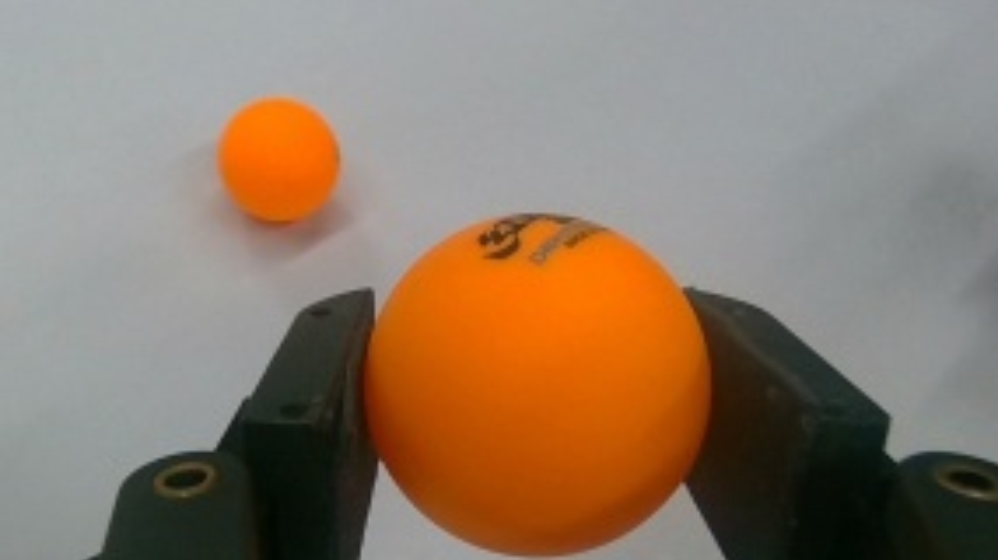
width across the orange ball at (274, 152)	3.8 cm
